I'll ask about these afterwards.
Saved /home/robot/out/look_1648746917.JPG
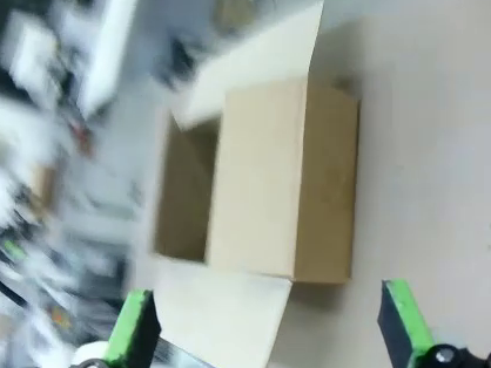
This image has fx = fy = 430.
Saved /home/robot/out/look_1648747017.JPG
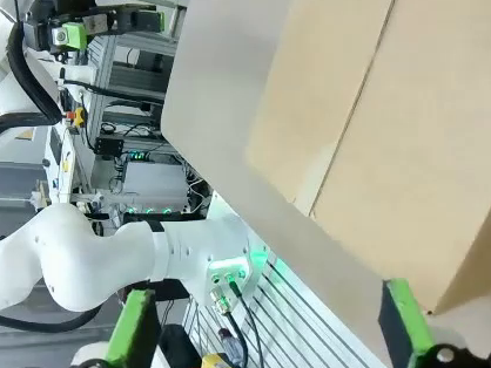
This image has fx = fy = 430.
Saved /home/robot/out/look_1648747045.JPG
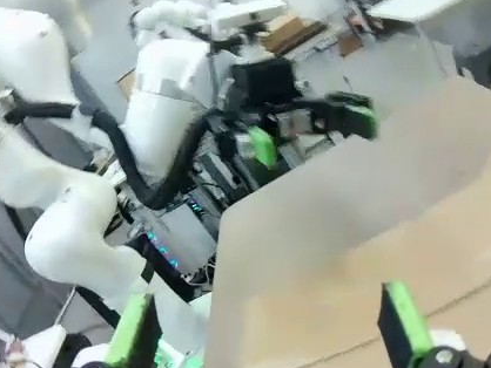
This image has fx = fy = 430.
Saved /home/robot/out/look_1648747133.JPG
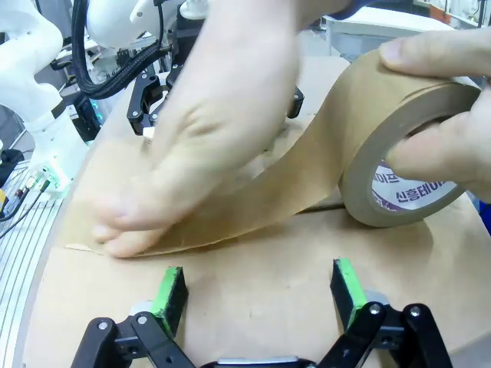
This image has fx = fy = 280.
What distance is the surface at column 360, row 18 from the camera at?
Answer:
1.18 meters.
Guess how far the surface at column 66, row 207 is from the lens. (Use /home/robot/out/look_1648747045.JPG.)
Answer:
Approximately 0.68 meters.
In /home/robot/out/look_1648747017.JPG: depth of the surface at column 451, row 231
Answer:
It's 0.24 meters away.
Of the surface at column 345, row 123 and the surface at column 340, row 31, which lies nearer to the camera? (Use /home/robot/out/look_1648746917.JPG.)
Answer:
Closer: the surface at column 345, row 123
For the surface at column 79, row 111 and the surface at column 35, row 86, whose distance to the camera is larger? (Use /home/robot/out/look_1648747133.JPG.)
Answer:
The surface at column 79, row 111, it's more distant.
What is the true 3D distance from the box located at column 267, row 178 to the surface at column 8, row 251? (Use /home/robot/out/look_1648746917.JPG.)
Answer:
Roughly 3.28 meters in a straight line.
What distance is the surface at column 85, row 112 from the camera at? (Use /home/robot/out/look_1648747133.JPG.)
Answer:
Roughly 1.57 meters from the viewpoint.
